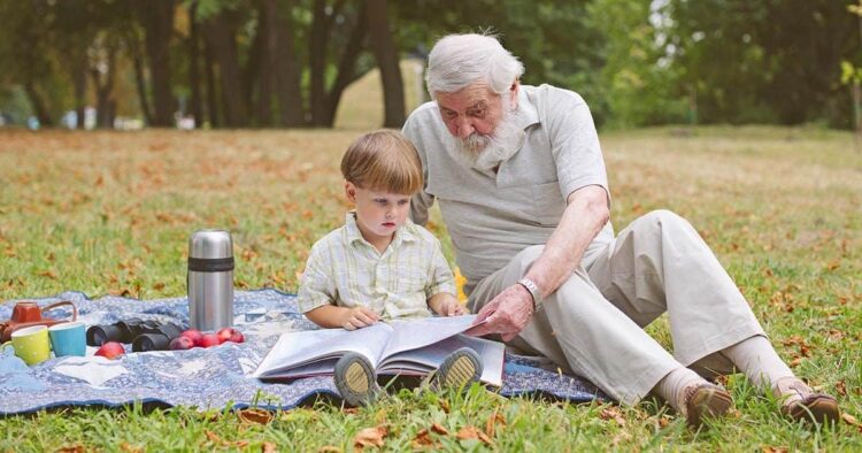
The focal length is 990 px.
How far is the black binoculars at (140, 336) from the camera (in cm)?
409.4
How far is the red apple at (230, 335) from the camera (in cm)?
409.0
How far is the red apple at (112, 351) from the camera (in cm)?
380.1
